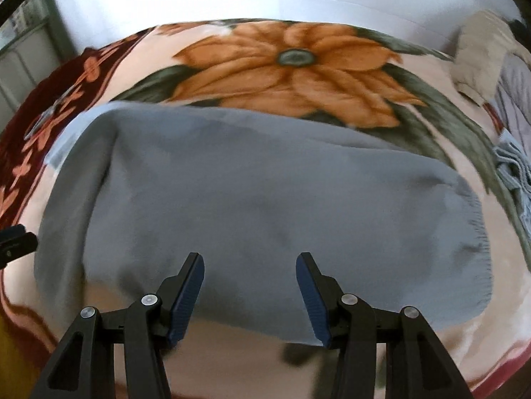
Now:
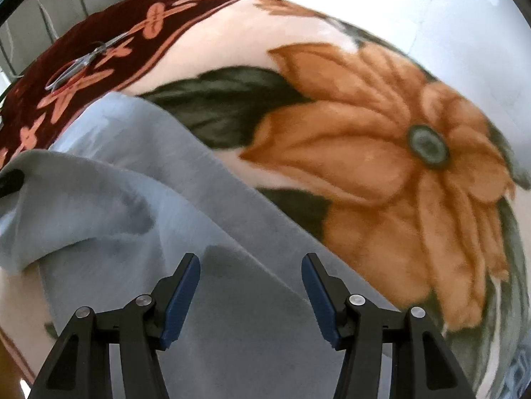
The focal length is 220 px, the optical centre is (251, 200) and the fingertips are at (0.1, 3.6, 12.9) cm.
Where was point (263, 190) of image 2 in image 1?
[183, 105]
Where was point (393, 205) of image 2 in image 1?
[270, 88]
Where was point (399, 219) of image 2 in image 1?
[275, 91]
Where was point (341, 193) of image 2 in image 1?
[229, 94]
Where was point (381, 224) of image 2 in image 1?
[260, 95]
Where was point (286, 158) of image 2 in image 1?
[193, 93]
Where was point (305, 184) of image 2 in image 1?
[206, 97]
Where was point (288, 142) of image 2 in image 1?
[194, 89]
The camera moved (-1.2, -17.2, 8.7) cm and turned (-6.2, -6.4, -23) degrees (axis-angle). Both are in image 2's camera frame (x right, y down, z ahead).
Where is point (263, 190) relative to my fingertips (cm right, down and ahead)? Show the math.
In image 1: (183, 105)
Lens distortion: too large to triangulate
Depth by eye ≈ 17.6 cm
Right of the camera = (x − centre x) × depth / focal length = (263 − 251) × 17.6 / 220 = 1.0 cm
Down from the camera = (y − centre y) × depth / focal length = (190 − 200) × 17.6 / 220 = -0.8 cm
From the fingertips = (right, down, depth) − fingertips = (1.0, -0.8, 17.6) − (0.1, 3.6, 12.9) = (0.9, -4.4, 4.7) cm
If I closed now, would that point be between the fingertips? no
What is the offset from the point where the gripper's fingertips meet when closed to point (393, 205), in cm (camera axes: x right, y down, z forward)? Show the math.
In image 1: (270, 88)
Lens distortion: too large to triangulate
Depth by eye ≈ 18.4 cm
Right of the camera ≈ 14.0 cm
Down from the camera ≈ 0.5 cm
From the fingertips = (right, down, depth) − fingertips = (14.0, 0.5, 18.4) − (0.1, 3.6, 12.9) = (13.9, -3.1, 5.5) cm
If I closed now, would that point be between the fingertips? no
